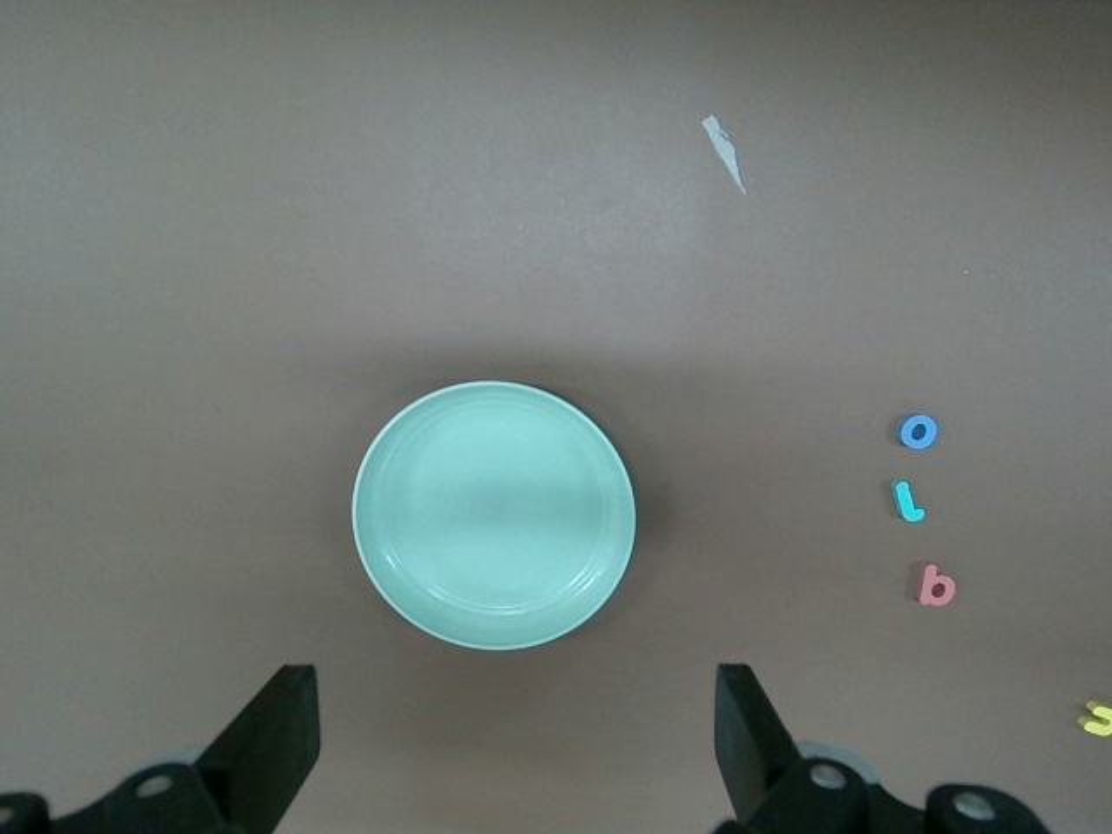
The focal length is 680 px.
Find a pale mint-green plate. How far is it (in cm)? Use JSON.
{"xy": [496, 520], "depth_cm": 49.3}
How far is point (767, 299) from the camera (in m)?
0.461
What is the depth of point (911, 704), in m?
0.520
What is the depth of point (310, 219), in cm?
45.7
